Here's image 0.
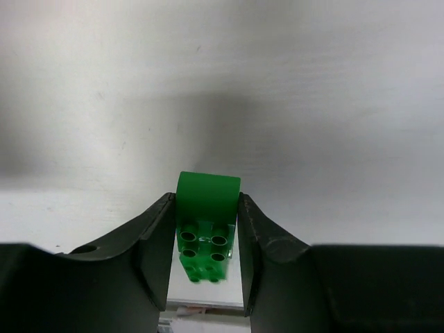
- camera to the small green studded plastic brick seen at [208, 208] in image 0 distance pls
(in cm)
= 13.9
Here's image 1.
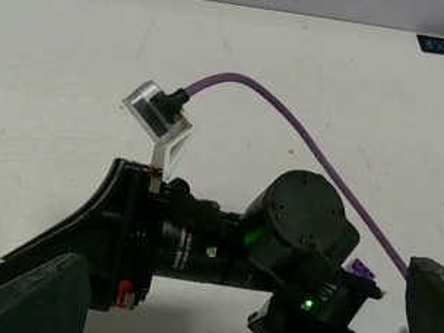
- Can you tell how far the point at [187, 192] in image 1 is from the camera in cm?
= 40.6
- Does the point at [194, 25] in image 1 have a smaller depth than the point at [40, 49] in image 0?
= nope
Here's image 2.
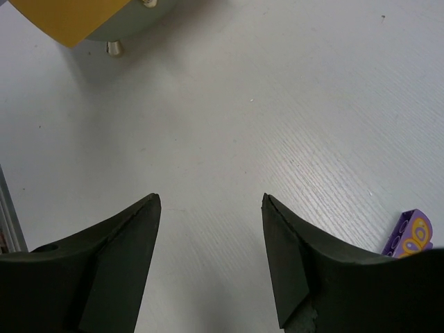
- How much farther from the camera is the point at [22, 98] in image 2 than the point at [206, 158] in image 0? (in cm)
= 26.2
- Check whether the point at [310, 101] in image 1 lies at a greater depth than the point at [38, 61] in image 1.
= yep
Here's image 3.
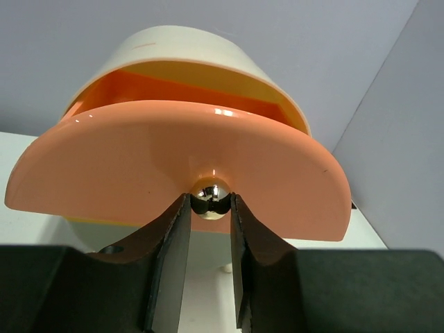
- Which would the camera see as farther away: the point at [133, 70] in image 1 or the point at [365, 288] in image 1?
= point at [133, 70] in image 1
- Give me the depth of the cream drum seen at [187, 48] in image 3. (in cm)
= 21.2
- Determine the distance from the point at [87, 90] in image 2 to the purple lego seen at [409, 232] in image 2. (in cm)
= 43.6
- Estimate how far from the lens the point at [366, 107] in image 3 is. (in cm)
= 56.1
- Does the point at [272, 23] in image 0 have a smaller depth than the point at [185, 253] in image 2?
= yep
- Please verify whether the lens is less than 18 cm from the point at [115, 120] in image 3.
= yep
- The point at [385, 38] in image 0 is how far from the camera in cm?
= 12.0
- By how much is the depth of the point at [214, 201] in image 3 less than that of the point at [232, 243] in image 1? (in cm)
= 26.4
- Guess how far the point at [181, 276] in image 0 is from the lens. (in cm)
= 26.1
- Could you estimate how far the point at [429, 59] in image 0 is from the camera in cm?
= 12.3
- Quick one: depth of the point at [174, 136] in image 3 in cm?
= 13.0
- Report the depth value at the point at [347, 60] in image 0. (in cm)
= 12.8
